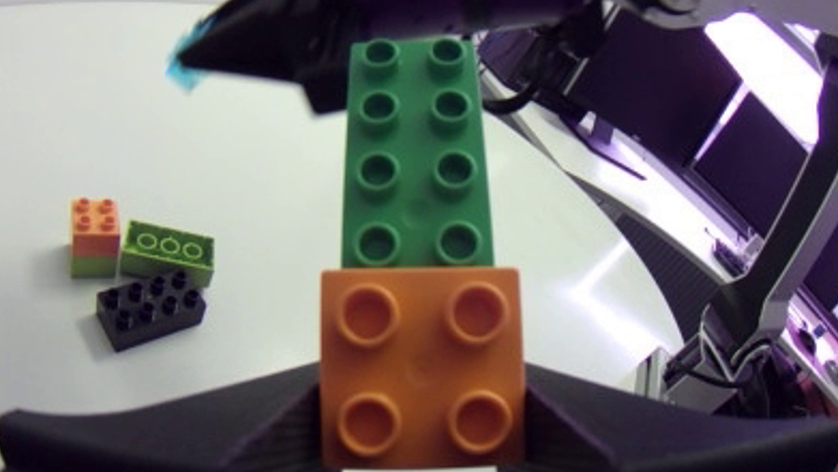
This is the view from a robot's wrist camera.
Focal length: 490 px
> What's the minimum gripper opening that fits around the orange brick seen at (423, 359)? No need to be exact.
4cm
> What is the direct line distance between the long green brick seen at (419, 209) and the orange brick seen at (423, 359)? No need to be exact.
3cm
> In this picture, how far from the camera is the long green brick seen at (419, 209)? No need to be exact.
10cm
